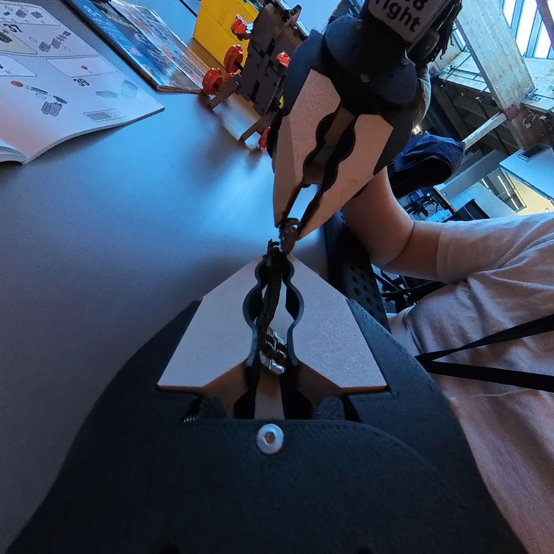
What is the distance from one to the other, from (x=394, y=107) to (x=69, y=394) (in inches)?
9.56

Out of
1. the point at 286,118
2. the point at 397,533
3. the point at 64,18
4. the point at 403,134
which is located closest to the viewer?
the point at 397,533

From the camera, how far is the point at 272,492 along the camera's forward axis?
0.140ft

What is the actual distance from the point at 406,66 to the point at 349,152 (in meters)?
0.088

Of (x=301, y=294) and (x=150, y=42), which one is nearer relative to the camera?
(x=301, y=294)

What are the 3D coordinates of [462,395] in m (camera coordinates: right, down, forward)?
(0.214, 0.137, 0.269)

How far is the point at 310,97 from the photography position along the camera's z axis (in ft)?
0.458

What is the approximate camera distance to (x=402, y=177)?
119.9 centimetres

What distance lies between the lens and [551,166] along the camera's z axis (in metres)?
4.618

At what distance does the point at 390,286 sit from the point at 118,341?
208.4cm

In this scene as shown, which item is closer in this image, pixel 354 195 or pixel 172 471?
pixel 172 471

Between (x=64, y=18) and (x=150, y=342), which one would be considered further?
(x=64, y=18)

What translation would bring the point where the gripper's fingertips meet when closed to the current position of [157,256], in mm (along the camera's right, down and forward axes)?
(-84, 0, 12)

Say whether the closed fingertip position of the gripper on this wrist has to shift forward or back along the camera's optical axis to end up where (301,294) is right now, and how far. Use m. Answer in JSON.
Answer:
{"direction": "back", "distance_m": 0.054}

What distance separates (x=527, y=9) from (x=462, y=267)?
7715 millimetres

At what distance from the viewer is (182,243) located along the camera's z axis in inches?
7.28

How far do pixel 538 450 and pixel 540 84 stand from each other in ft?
24.844

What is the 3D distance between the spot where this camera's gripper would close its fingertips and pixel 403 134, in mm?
118

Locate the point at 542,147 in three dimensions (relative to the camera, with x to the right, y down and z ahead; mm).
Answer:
(5600, -2738, 4895)

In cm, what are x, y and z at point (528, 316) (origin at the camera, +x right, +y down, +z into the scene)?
(29.2, 4.6, 27.0)

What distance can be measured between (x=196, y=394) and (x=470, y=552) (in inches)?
2.35

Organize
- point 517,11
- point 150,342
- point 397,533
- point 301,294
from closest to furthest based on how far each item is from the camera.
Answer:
point 397,533
point 150,342
point 301,294
point 517,11

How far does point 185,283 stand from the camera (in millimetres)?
168

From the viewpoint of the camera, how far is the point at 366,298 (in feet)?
0.994

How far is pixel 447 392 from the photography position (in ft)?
0.904

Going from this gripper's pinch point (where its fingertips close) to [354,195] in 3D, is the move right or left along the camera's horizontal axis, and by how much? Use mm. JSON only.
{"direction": "right", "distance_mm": 51}

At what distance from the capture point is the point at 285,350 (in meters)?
0.191
